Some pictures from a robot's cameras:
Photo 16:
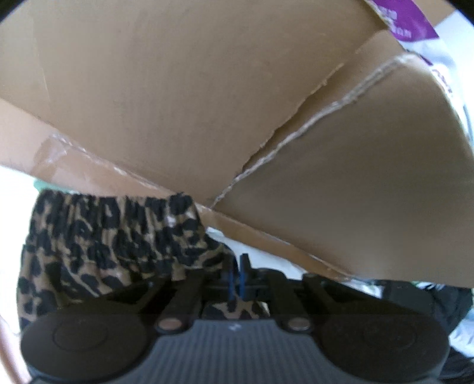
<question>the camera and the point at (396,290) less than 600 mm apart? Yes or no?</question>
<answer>Yes</answer>
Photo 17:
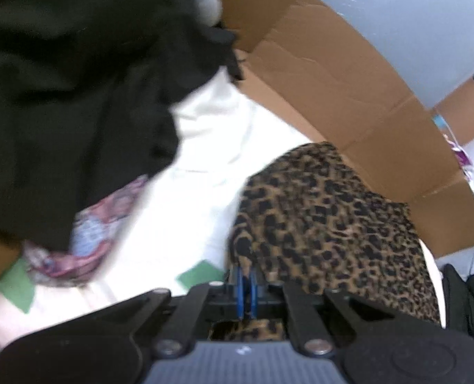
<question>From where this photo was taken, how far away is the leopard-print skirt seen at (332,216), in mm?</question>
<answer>355</answer>
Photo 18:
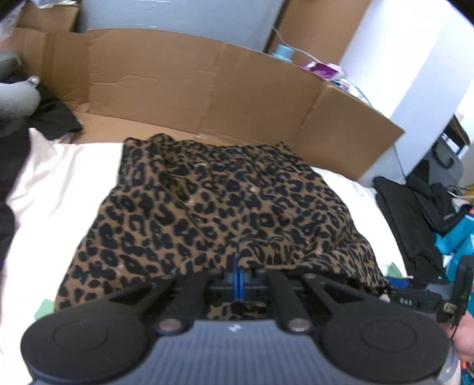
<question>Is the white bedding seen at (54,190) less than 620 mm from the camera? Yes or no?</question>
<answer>Yes</answer>
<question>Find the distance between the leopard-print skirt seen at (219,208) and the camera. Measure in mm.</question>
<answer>330</answer>
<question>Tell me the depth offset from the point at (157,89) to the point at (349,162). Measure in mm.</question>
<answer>69</answer>
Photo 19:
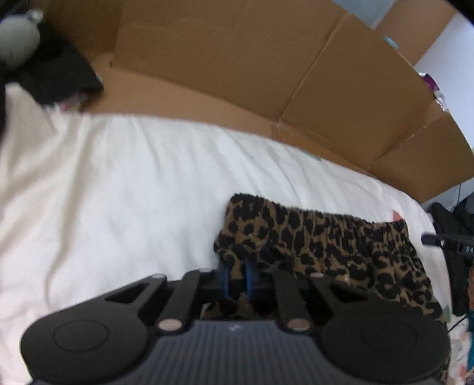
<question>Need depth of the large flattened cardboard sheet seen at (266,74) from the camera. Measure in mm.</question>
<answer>276</answer>
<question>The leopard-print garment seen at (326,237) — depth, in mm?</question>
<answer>201</answer>
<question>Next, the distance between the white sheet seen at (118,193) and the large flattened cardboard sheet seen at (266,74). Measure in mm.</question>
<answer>261</answer>
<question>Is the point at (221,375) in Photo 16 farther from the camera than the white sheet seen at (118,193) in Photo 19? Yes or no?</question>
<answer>No</answer>
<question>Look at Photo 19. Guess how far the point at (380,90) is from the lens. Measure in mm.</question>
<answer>243</answer>
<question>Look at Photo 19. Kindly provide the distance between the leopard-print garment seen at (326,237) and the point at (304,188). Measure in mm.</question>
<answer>72</answer>
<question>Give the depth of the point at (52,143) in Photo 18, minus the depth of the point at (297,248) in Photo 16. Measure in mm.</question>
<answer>42</answer>
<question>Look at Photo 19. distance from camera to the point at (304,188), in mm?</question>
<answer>251</answer>
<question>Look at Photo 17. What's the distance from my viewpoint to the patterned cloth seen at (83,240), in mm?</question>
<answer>170</answer>
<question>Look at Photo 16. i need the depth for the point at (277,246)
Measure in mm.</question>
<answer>243</answer>
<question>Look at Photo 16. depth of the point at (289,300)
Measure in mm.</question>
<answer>73</answer>
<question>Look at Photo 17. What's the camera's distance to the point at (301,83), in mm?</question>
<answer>492</answer>
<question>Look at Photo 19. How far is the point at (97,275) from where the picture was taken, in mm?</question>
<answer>123</answer>
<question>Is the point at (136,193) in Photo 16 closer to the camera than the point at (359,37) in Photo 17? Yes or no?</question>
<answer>Yes</answer>
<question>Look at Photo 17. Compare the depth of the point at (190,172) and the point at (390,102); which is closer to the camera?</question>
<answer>point at (190,172)</answer>
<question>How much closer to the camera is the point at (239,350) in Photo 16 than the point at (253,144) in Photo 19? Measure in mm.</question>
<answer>204</answer>
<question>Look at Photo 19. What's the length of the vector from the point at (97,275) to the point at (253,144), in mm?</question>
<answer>214</answer>
